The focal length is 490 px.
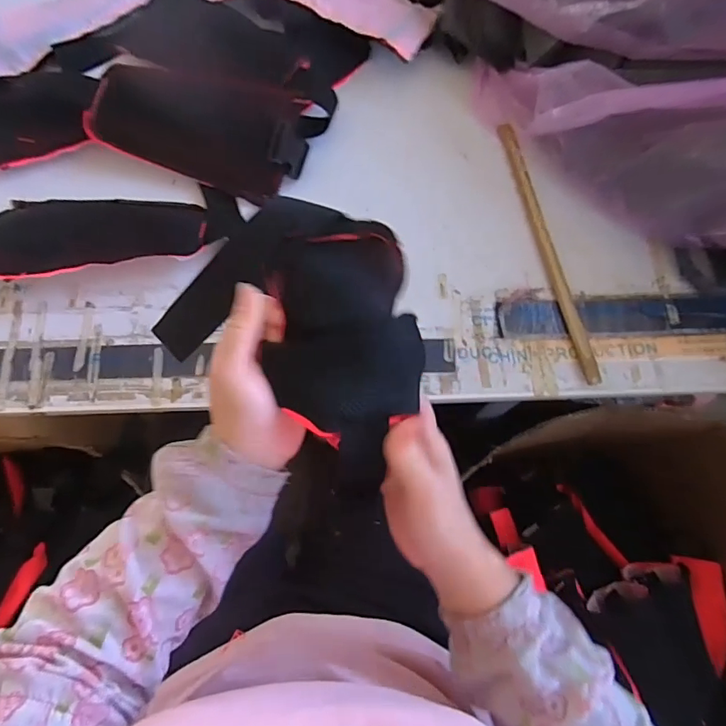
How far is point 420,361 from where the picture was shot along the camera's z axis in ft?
1.196

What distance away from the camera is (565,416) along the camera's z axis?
76.8 cm

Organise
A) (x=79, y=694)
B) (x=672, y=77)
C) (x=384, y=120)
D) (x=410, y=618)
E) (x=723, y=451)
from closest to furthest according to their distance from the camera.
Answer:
1. (x=79, y=694)
2. (x=410, y=618)
3. (x=672, y=77)
4. (x=384, y=120)
5. (x=723, y=451)

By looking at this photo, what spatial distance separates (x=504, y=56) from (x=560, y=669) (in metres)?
0.665

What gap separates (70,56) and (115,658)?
0.712 metres

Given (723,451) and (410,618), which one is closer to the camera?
(410,618)

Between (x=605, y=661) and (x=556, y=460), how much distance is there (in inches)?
24.81

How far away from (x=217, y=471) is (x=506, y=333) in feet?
1.164

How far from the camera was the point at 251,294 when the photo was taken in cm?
32.7

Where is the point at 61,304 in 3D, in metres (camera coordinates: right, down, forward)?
(-0.346, -0.066, 0.545)

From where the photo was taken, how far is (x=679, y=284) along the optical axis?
1.855ft

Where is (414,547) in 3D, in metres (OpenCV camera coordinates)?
(0.036, 0.133, 0.350)

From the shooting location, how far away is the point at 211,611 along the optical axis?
0.352 metres

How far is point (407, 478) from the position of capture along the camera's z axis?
32.4 centimetres

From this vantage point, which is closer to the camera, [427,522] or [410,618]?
[427,522]

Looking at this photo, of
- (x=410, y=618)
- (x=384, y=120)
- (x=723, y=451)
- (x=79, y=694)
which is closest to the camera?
(x=79, y=694)

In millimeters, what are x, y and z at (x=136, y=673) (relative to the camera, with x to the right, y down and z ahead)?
(-146, 201, 301)

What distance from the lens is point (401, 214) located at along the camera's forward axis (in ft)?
1.913

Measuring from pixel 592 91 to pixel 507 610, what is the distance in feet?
1.673

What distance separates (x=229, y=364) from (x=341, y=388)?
0.080 meters

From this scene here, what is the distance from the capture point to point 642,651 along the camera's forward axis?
2.456 ft

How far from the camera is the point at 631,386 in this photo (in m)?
0.533
